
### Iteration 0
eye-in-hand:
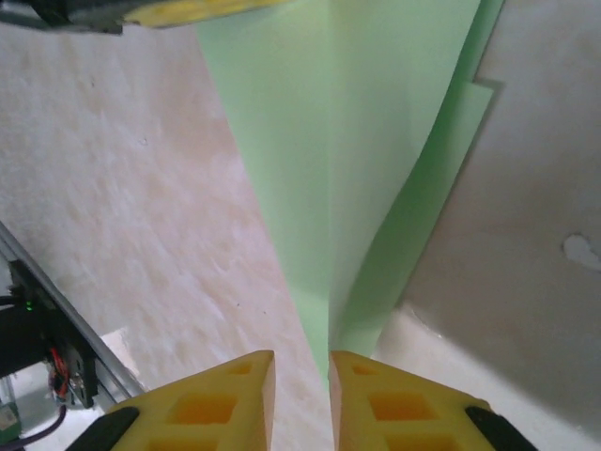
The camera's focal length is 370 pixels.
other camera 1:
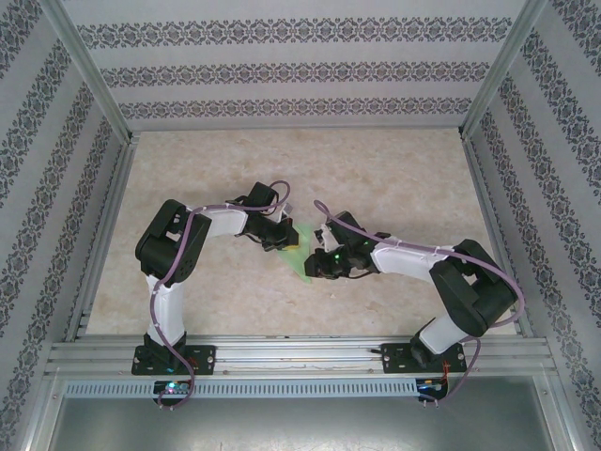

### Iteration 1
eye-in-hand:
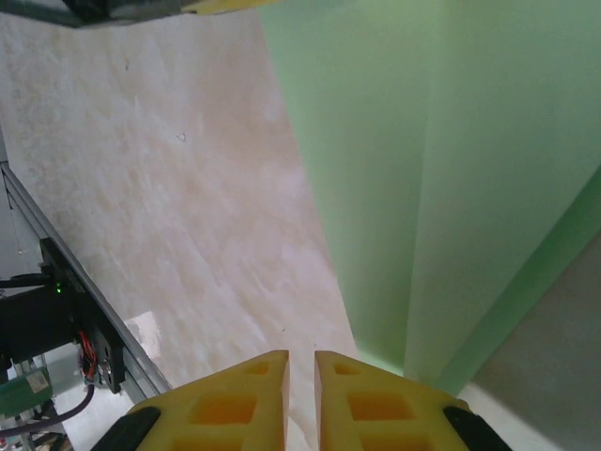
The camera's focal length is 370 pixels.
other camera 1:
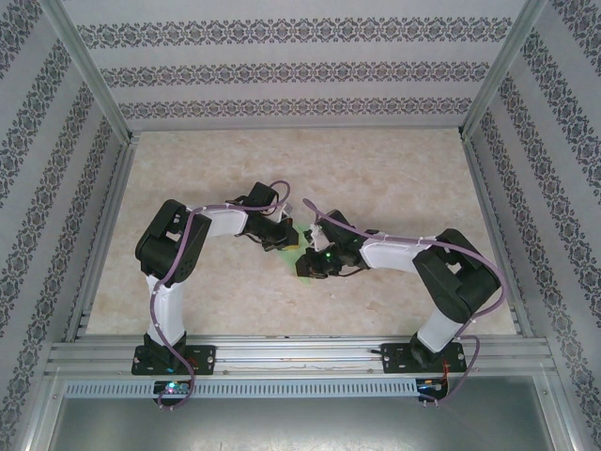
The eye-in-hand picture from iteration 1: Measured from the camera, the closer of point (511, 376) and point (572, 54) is point (572, 54).
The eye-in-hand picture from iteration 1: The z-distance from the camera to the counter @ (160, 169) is 18.4 cm.
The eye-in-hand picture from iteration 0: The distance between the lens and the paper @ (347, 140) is 10.5 cm.
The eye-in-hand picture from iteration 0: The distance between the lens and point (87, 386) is 32.7 cm.
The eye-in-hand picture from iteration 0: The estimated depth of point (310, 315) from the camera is 13.2 cm.
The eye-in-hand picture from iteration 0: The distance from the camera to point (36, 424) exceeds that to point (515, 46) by 59.1 cm.
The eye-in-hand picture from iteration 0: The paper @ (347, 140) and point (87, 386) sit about 34.4 cm from each other.
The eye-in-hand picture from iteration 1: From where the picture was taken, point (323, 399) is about 6.8 cm away.
